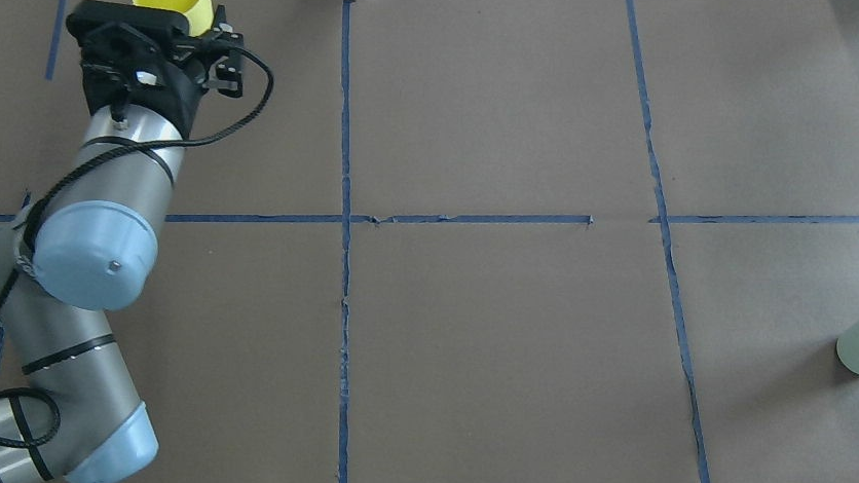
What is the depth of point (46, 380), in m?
0.557
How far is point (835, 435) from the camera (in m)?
0.802
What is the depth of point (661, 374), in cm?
82.8
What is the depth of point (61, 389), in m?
0.556
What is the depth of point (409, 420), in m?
0.808
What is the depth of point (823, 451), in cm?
79.8
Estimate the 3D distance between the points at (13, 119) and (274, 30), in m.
0.366
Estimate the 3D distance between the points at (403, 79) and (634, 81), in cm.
31.4
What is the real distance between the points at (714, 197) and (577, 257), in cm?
19.8
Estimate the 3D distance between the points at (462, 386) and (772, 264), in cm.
41.7
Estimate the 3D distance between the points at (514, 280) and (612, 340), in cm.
13.5
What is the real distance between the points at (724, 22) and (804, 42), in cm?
10.8
